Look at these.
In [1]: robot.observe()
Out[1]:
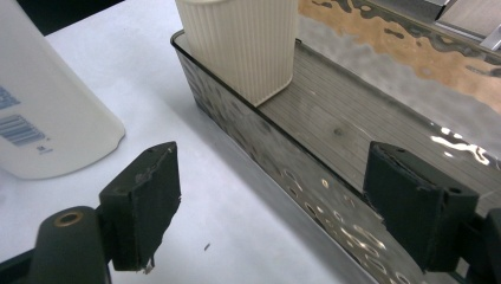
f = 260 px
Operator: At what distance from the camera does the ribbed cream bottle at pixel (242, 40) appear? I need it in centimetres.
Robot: Roughly 18.6 centimeters from the viewpoint.
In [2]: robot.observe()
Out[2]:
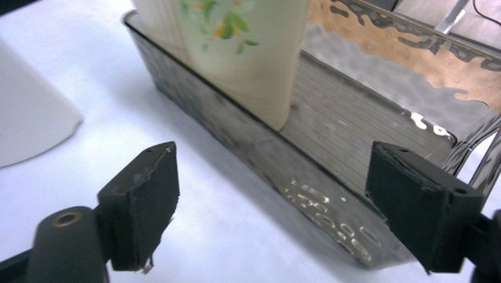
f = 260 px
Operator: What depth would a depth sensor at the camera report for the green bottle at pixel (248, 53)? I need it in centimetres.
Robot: Roughly 14.0 centimeters.
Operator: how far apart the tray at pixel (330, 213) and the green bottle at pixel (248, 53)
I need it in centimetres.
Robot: Straight line: 10.4 centimeters.
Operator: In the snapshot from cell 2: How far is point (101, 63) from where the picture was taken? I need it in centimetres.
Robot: Depth: 28.8 centimeters.
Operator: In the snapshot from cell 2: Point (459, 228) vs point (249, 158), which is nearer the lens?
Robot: Point (459, 228) sits closer.
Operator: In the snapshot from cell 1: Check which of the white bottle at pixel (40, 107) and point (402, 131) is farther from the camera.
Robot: Point (402, 131) is farther.
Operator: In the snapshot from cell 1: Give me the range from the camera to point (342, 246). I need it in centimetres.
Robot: It's about 17.8 centimeters away.
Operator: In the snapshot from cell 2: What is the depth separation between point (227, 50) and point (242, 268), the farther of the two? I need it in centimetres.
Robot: About 3.6 centimeters.
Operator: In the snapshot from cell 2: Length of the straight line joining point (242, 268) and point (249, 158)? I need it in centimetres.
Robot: Estimated: 7.8 centimeters.
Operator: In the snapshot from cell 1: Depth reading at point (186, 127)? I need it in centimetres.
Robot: Around 25.3 centimeters.
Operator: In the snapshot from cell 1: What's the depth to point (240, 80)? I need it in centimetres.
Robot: Depth: 21.3 centimeters.
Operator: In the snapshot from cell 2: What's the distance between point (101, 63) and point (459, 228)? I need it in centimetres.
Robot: Straight line: 33.3 centimeters.
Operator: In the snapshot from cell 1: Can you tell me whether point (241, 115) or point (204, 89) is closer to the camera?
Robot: Point (241, 115) is nearer.
